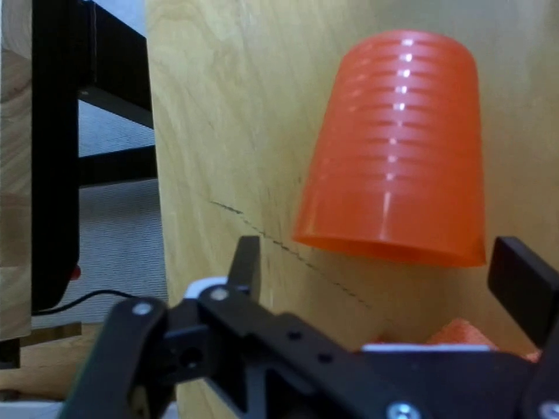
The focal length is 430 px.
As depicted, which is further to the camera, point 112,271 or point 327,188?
point 112,271

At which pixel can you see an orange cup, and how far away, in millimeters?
(392,145), 146 millimeters

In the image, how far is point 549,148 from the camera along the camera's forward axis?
18.5 centimetres

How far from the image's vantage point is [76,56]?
17.96 inches

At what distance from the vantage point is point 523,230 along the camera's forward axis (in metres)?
0.19

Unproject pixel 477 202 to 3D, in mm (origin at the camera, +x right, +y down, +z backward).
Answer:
(72, -3, -152)

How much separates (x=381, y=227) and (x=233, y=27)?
0.552 ft

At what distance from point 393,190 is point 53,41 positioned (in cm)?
40.9

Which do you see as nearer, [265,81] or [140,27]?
[265,81]

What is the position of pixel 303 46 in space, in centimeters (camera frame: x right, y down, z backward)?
(1.3, -8.9, -23.3)

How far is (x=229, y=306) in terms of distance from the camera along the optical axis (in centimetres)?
11.1

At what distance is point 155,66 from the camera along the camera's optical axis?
26.8 cm

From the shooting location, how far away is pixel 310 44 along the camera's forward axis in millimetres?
231

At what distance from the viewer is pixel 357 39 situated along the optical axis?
221 mm

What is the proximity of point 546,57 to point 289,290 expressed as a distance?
0.16 metres

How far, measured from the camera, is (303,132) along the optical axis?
22.9 centimetres

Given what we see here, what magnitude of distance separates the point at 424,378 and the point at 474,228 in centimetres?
7.7
